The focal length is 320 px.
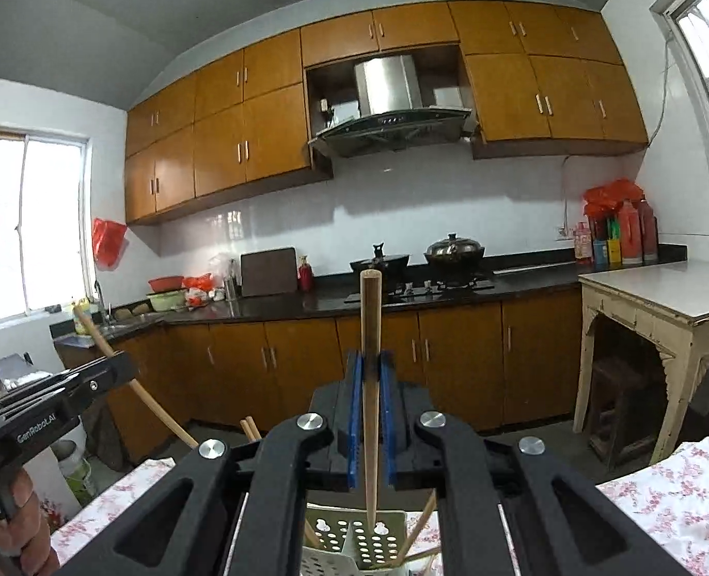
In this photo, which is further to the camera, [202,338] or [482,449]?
[202,338]

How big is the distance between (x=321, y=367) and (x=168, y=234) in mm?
1836

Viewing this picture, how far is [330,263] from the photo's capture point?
6.671ft

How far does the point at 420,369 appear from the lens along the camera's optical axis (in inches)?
56.09

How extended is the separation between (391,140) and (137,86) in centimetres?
212.6

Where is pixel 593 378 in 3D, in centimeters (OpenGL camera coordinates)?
(102.2, -40.3, -105.4)

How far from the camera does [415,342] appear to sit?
1.408 m

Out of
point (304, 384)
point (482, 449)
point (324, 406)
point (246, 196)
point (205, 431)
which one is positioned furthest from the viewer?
point (246, 196)

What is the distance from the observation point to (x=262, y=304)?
6.063 feet

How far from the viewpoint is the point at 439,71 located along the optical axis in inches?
64.35

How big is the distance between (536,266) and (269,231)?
1.746m

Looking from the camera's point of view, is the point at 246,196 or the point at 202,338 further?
the point at 246,196

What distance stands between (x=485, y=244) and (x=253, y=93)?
169.1cm

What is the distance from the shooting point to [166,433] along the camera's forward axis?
158.6cm

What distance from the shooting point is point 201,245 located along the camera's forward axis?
2267 millimetres

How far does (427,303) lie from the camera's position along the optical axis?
1.363 m

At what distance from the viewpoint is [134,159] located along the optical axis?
1901 mm

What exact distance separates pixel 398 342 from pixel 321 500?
2.652 ft

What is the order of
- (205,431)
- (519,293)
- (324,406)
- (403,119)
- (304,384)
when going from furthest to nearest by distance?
1. (205,431)
2. (304,384)
3. (403,119)
4. (519,293)
5. (324,406)

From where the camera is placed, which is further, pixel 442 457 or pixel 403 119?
pixel 403 119

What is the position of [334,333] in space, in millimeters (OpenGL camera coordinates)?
(-95, -213, -1488)

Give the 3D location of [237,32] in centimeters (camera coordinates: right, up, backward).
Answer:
(-87.1, 180.6, -162.1)

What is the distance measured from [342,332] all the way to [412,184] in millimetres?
999
